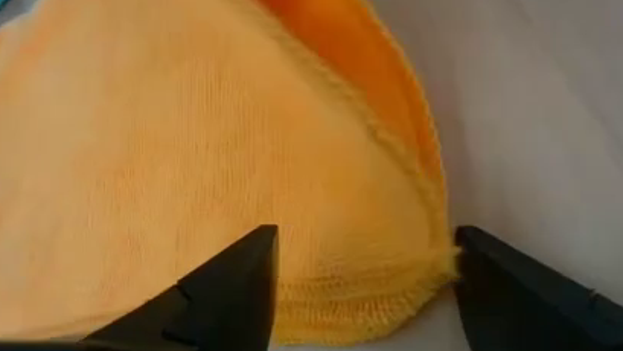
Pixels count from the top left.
Camera distance of point (518, 316)?
(A) 37 mm
(B) 26 mm
(C) 77 mm
(D) 54 mm
C
From the camera, how far is point (201, 141)?
(A) 158 mm
(B) 84 mm
(C) 45 mm
A
Give me the range from the camera to point (541, 267).
(A) 122 mm
(B) 81 mm
B
Camera distance of point (299, 162)?
(A) 412 mm
(B) 719 mm
(C) 236 mm
(D) 135 mm
D
What distance separates point (3, 272) from the camera?
(A) 135 mm
(B) 218 mm
B
What's the camera depth reading for point (297, 240)?
(A) 268 mm
(B) 561 mm
(C) 128 mm
C
In this picture, how far from the camera is point (29, 125)?
(A) 341 mm
(B) 234 mm
(C) 160 mm
(D) 110 mm
B
